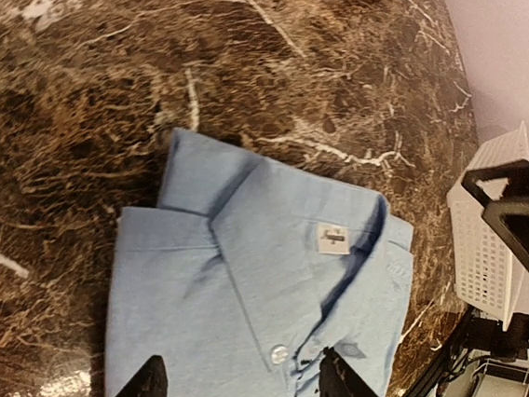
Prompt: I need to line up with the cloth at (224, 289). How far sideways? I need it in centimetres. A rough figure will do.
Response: Left: 1 centimeter.

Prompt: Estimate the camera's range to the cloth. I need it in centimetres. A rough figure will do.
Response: 16 centimeters.

